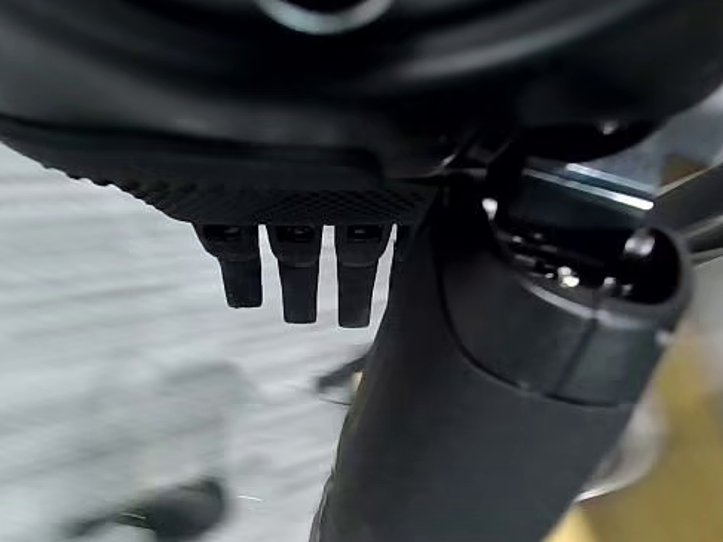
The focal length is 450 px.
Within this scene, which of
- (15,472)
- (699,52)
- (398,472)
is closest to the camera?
(699,52)

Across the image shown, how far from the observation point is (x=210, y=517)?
526 millimetres

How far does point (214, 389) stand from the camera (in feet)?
1.894

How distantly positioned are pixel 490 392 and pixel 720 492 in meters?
0.582

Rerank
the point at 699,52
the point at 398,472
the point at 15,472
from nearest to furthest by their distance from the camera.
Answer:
1. the point at 699,52
2. the point at 398,472
3. the point at 15,472

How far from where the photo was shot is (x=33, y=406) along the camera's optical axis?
0.492 metres

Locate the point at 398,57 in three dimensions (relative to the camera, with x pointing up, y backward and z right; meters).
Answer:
(0.023, -0.051, 0.004)

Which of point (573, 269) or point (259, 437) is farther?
point (259, 437)

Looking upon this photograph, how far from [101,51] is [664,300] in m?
0.075

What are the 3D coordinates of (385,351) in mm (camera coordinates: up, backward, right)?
(-14, -78, 4)

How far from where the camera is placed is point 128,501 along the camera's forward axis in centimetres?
49.5

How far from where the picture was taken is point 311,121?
56 millimetres

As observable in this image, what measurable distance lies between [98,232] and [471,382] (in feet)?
2.082

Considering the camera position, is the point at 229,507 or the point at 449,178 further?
the point at 229,507

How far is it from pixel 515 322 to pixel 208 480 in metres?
0.582

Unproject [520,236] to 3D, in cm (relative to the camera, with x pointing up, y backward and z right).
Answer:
(0.5, -6.6, 2.3)

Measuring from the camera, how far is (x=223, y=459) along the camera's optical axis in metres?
0.554

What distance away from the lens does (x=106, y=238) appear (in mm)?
584

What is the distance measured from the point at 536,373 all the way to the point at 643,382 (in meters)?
0.015

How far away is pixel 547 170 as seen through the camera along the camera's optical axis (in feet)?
0.211

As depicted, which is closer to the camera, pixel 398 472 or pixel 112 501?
pixel 398 472

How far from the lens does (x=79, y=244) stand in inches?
22.40

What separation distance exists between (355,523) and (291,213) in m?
0.066
